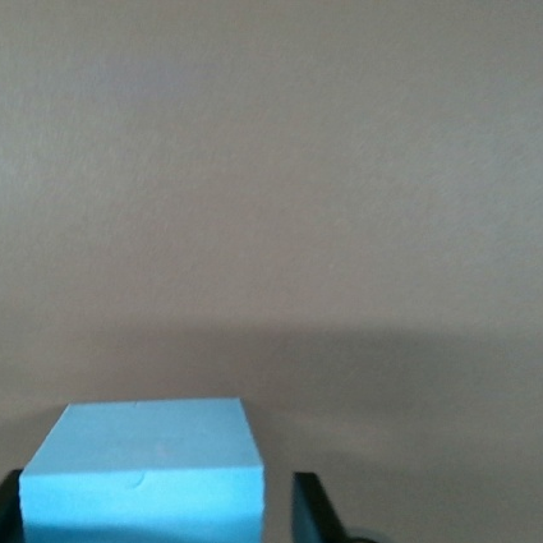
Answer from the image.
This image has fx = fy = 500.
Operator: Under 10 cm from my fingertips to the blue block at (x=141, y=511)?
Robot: Yes.
